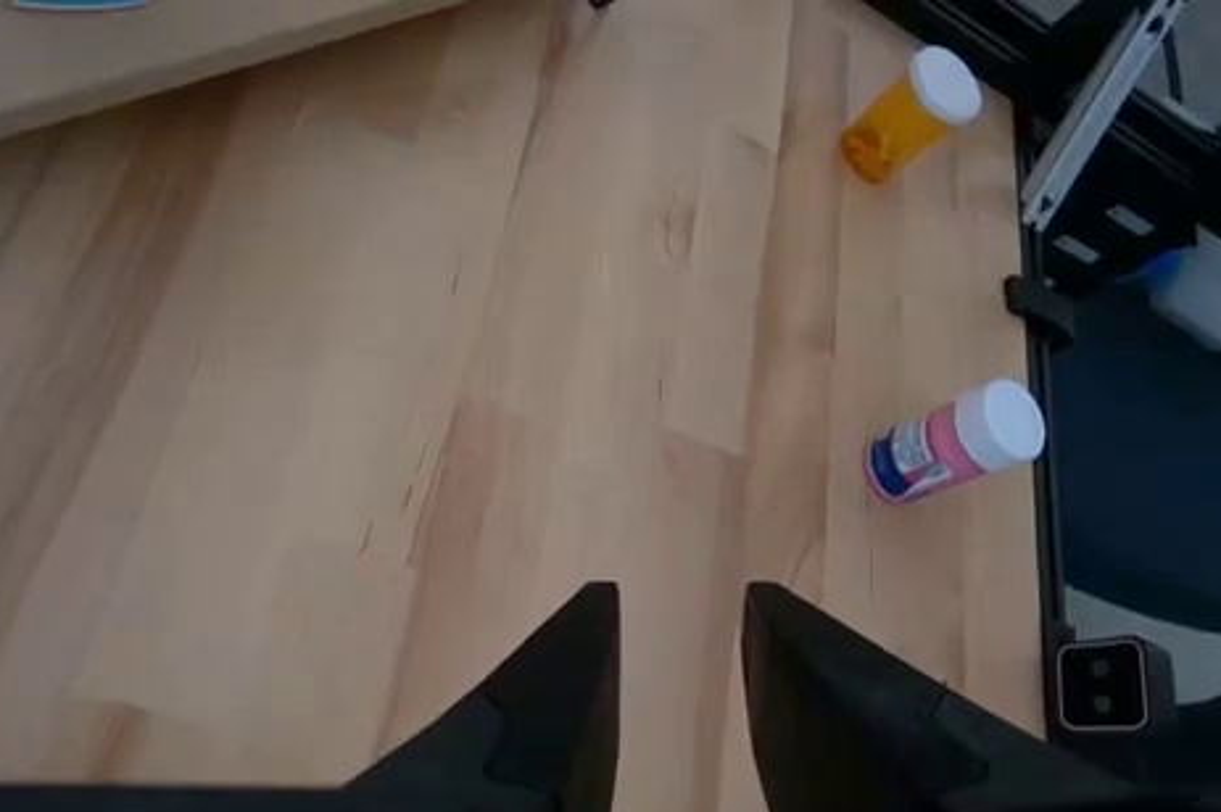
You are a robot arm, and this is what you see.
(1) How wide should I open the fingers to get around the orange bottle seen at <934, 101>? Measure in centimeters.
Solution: 3.8
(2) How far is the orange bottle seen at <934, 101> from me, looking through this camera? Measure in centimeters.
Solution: 45.0
